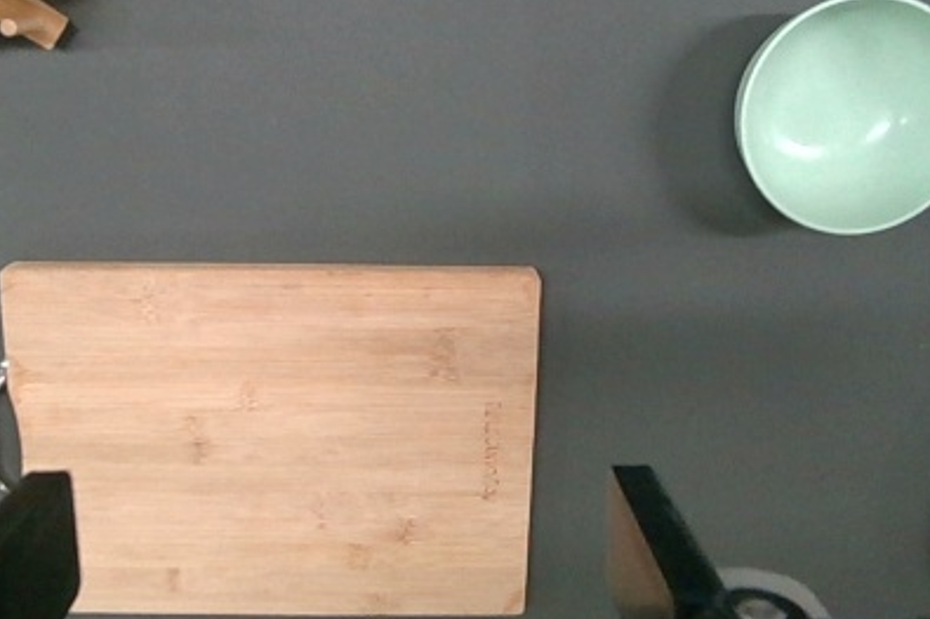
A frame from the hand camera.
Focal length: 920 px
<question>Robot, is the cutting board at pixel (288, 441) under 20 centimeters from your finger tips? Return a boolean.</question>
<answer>false</answer>
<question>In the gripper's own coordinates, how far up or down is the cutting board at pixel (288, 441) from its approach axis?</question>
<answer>down by 13.9 centimeters</answer>
